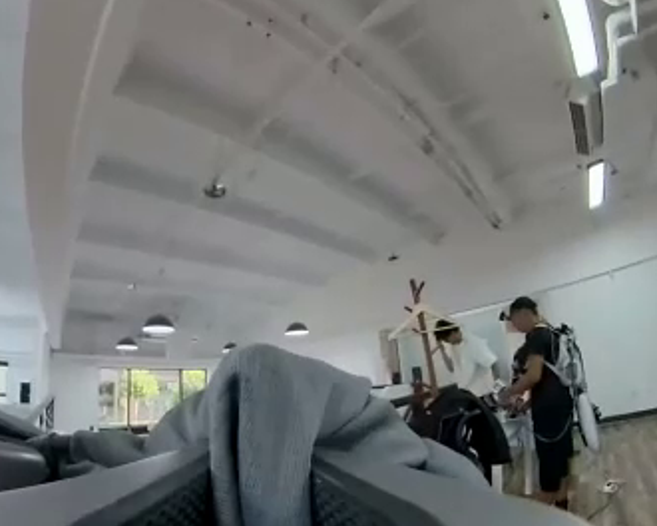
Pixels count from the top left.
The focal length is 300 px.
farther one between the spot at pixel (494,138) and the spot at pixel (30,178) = spot at pixel (494,138)
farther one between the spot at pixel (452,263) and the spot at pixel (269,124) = spot at pixel (452,263)
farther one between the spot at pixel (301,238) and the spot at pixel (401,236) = spot at pixel (401,236)
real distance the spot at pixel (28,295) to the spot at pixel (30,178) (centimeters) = 524
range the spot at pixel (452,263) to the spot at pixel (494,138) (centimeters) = 273
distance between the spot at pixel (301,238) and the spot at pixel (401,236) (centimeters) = 198
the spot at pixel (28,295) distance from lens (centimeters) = 390
